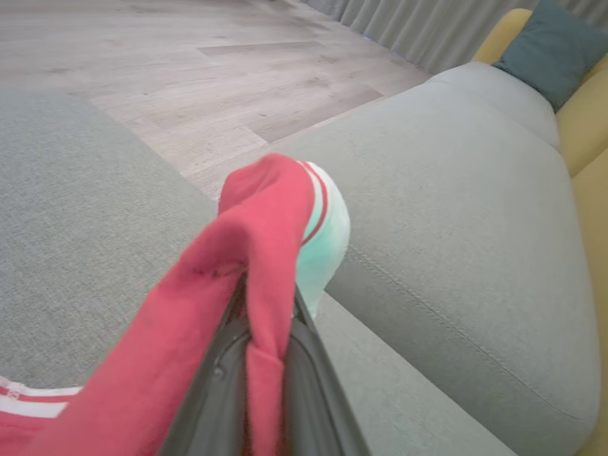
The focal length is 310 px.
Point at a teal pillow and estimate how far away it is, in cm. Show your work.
Position in the image: (557, 48)
Opposite edges: (522, 29), (584, 75)
Size in the image = √((584 - 522)² + (75 - 29)²) = 77 px
Real size ≈ 43.5 cm
Depth = focal length · real size / size in the image = 310 · 43.5 / 77 = 175.1 cm
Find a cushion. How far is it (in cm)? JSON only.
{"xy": [462, 280], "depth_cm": 38.2}
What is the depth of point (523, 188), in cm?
60.5
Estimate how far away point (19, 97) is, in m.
0.340
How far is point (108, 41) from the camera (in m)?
1.300
